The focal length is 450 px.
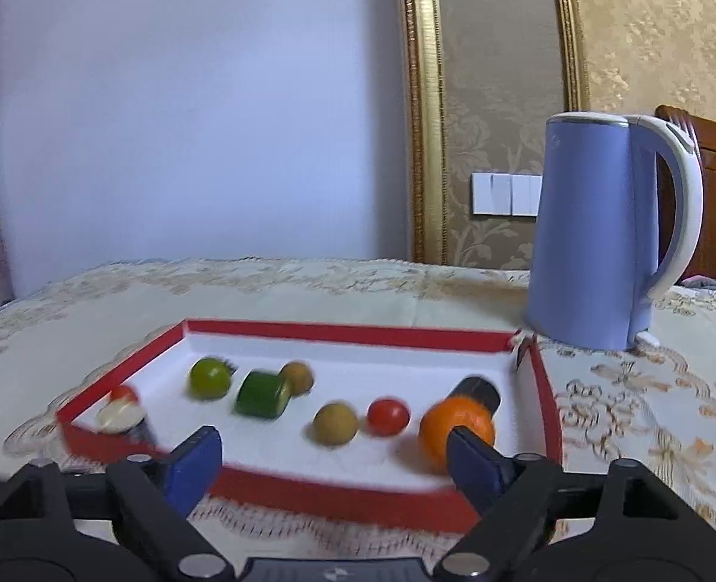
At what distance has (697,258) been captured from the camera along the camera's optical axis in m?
0.83

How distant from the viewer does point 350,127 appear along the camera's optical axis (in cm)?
99.1

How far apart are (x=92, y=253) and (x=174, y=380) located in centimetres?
94.7

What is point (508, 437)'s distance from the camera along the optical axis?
0.28 m

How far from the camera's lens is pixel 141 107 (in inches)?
38.75

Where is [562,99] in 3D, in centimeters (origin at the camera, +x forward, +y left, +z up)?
(85.7, -45.4, 42.9)

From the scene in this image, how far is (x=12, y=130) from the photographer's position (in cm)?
99.1

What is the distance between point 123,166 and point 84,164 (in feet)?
0.44

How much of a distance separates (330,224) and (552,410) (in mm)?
856

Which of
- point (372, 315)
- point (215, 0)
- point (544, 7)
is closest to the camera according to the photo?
point (372, 315)

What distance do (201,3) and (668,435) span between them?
1.21 metres

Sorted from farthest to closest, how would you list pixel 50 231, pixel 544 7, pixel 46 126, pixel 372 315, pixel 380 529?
pixel 50 231 → pixel 46 126 → pixel 544 7 → pixel 372 315 → pixel 380 529

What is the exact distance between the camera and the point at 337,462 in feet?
0.86

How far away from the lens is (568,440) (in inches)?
10.61

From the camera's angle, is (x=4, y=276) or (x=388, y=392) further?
(x=4, y=276)

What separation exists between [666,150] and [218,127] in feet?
3.13

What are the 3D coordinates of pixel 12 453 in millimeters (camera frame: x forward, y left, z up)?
(247, 260, -118)

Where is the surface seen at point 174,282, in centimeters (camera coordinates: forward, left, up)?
(65.9, 28.5, 1.6)

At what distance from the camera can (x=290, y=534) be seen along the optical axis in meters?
0.20

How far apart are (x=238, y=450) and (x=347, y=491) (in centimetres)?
10.6

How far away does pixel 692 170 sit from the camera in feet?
0.98

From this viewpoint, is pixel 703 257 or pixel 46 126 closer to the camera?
pixel 703 257
